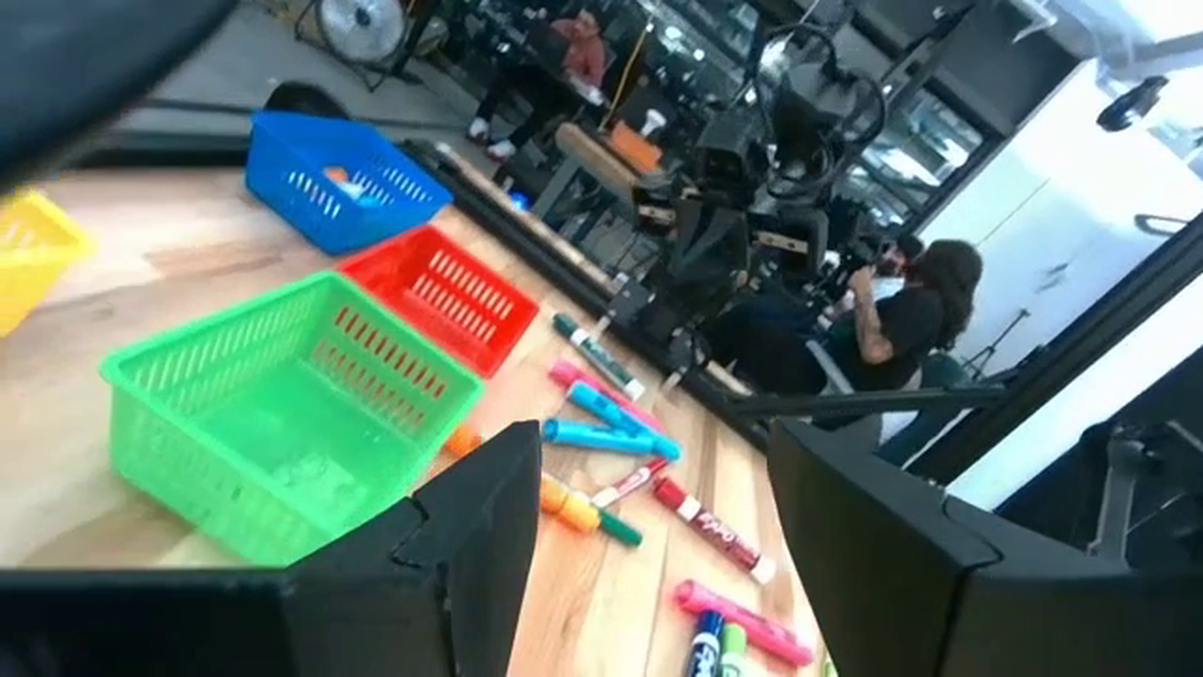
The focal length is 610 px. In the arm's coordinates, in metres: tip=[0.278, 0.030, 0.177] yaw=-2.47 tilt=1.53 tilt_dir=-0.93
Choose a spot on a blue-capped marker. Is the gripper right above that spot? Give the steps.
Blue-capped marker: at (703, 647)
Spot straight below the gripper: below the picture
Offset right in the picture ~ 0.183 m
Offset up in the picture ~ 0.175 m
Picture right, in the arm's axes = (cos(yaw), sin(yaw)) = (cos(-2.47), sin(-2.47)) = (-0.783, -0.622)
Picture up, in the arm's axes = (-sin(yaw), cos(yaw)) = (0.622, -0.783)
Move = offset right * picture right + offset up * picture up = 0.183 * (-0.783, -0.622) + 0.175 * (0.622, -0.783) = (-0.034, -0.251) m
New position = tip + move = (0.278, 0.030) + (-0.034, -0.251) = (0.244, -0.221) m
Length of the move = sqrt((-0.034)**2 + (-0.251)**2) = 0.253 m
Lined up (within 0.02 m)? 0.253 >= 0.02, so no
